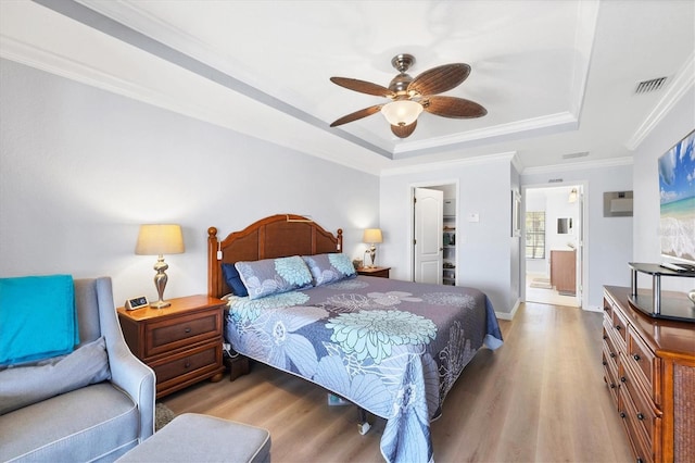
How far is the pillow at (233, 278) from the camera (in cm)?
277.7
